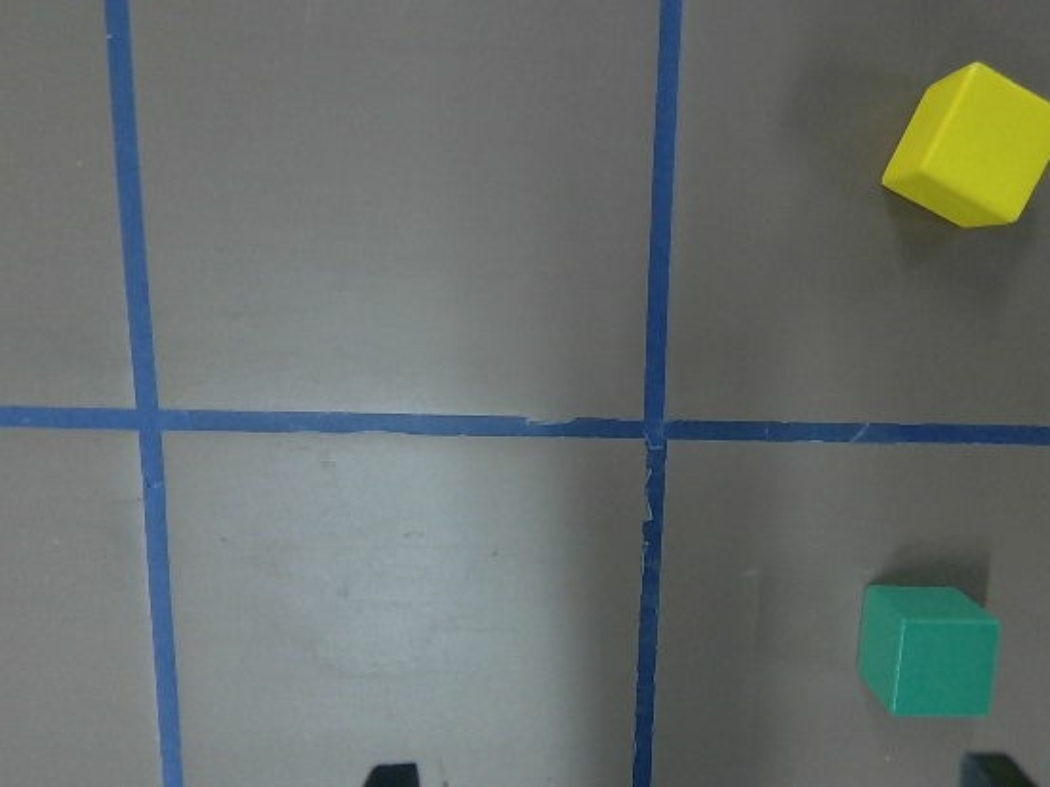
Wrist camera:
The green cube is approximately 6.7 centimetres in width.
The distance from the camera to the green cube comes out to 41.6 centimetres.
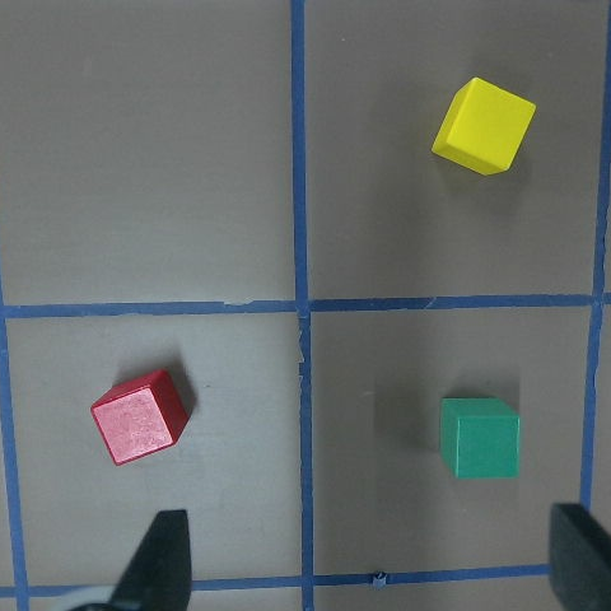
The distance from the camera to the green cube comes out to 42.1 centimetres.
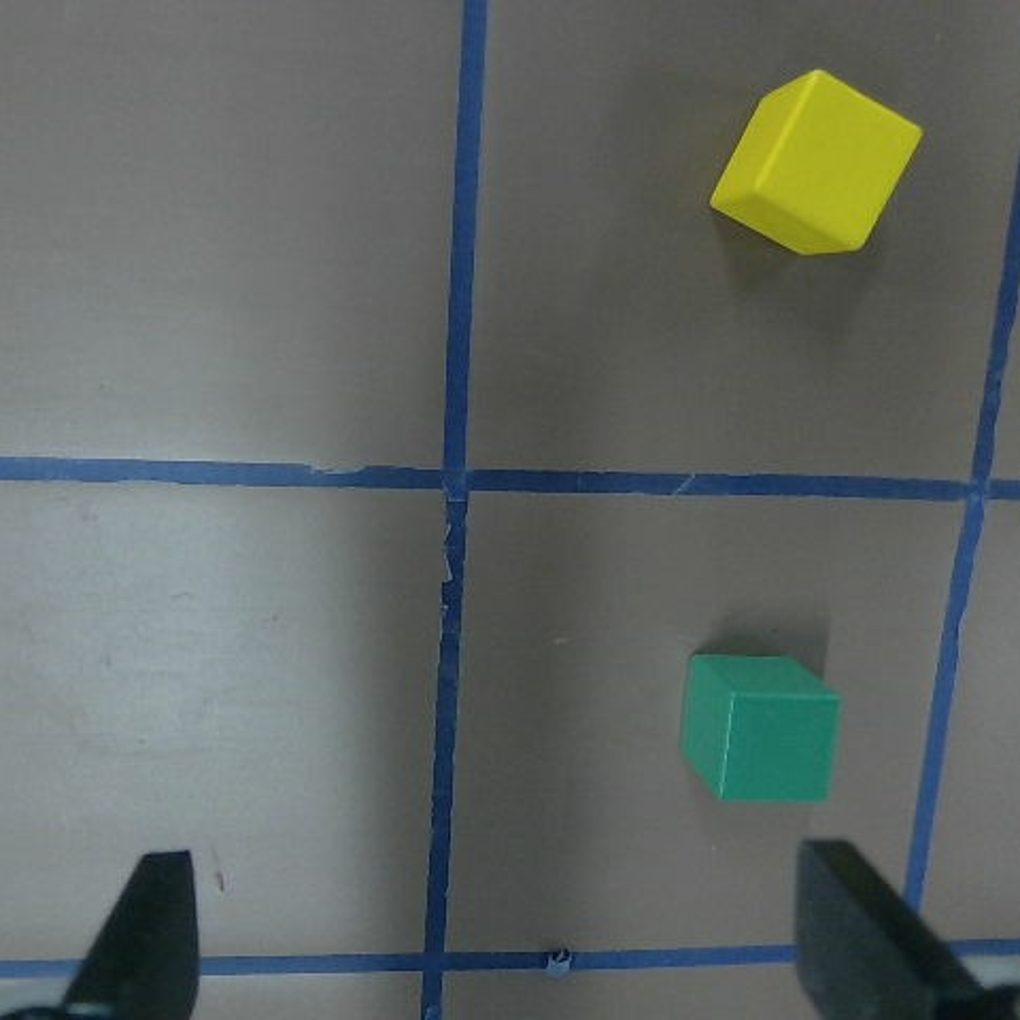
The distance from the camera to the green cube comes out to 41.5 centimetres.
